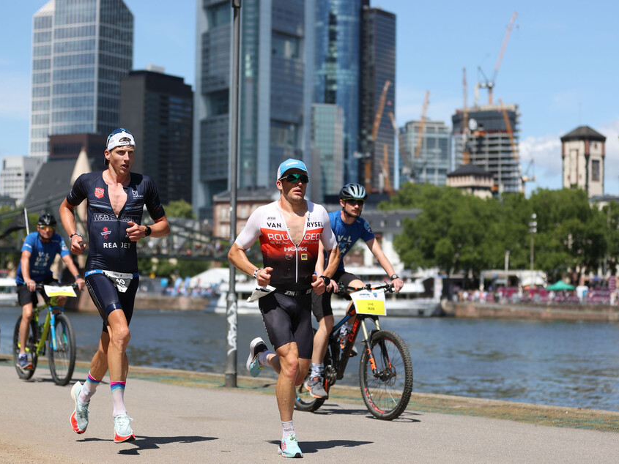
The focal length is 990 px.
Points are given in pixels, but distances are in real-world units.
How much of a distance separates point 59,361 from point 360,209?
470cm

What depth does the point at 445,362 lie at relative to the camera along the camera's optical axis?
3197 centimetres

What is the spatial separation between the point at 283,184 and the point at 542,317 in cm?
7085

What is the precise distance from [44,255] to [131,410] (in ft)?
12.2

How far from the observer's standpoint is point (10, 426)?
7.85 meters

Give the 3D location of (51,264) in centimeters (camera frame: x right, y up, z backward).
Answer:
(-331, -42, -1263)

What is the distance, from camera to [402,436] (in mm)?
7829

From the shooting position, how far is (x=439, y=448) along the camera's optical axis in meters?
7.20

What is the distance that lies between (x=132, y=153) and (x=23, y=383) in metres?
5.72

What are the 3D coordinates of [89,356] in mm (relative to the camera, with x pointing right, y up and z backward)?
(-6657, -3783, -29771)

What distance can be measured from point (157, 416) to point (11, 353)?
1834 centimetres

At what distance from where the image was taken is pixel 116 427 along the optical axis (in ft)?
22.7

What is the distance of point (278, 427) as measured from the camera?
8.33m

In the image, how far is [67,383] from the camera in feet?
38.5

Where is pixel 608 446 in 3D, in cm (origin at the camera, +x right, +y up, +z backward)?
(223, -161, -739)

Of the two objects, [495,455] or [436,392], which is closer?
[495,455]

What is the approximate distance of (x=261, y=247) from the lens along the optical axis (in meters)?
7.45

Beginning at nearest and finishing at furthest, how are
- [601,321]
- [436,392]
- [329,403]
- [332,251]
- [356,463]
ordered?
[356,463]
[332,251]
[329,403]
[436,392]
[601,321]

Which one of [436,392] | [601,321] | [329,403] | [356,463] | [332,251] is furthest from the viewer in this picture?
[601,321]

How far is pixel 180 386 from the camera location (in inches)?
489

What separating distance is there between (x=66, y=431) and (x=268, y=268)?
7.32 feet

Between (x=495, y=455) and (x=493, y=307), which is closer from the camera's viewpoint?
(x=495, y=455)

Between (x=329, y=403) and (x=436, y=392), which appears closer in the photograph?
(x=329, y=403)
